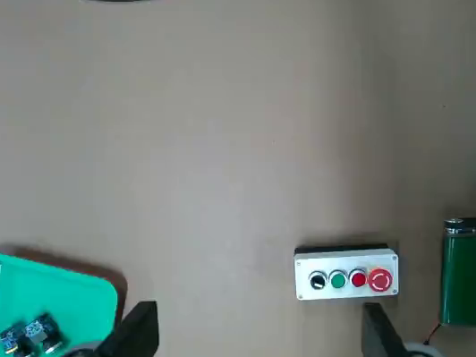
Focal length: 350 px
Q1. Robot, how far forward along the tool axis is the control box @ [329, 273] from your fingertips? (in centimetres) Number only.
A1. 40.4

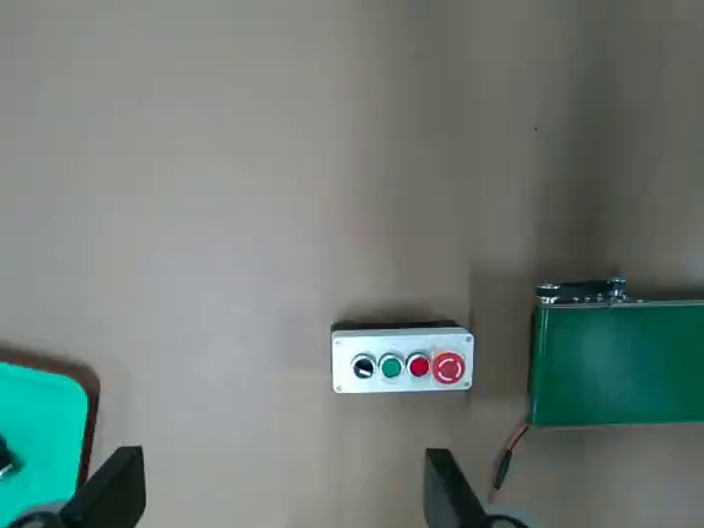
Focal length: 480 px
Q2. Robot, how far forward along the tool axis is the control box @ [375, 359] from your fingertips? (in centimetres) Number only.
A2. 41.5

